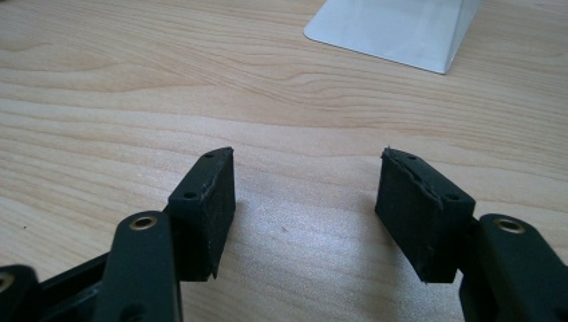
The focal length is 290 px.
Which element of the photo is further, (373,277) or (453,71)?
(453,71)

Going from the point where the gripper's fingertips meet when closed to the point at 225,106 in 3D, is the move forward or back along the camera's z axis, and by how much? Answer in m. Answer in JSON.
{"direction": "forward", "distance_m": 0.025}

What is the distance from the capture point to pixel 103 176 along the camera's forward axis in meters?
0.114

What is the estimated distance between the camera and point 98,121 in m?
0.131

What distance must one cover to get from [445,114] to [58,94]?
0.187 meters

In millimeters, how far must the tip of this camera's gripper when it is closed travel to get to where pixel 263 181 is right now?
17

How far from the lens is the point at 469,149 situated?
0.123m

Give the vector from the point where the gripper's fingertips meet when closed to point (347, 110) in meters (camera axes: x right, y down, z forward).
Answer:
(0.021, -0.030, 0.024)

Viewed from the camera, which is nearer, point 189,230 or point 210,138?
point 189,230

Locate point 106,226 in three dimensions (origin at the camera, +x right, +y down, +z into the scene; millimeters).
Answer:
(-62, 23, 102)

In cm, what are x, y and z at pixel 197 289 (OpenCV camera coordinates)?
(-2.7, 4.0, 9.0)

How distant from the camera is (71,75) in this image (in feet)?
0.493

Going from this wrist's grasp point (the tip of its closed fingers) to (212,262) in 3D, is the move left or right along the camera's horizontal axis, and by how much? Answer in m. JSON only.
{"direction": "left", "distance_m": 0.026}

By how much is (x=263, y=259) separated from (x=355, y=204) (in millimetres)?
39

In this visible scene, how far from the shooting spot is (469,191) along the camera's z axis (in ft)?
0.366

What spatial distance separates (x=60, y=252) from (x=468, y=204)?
0.121 metres

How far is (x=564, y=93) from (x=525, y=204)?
0.262ft

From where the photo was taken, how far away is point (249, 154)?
4.75 inches

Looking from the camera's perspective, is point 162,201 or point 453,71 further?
point 453,71

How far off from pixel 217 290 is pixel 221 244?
2.0 cm

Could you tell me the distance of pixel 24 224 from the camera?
0.334ft

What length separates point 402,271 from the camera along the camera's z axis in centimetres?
9.3

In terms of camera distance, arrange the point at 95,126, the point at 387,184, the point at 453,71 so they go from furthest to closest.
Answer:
1. the point at 453,71
2. the point at 95,126
3. the point at 387,184

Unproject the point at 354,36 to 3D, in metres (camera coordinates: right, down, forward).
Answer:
(0.042, -0.073, 0.172)

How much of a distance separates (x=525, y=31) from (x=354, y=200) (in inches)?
6.71

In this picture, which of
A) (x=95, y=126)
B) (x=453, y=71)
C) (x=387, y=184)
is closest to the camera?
(x=387, y=184)

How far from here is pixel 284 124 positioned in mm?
131
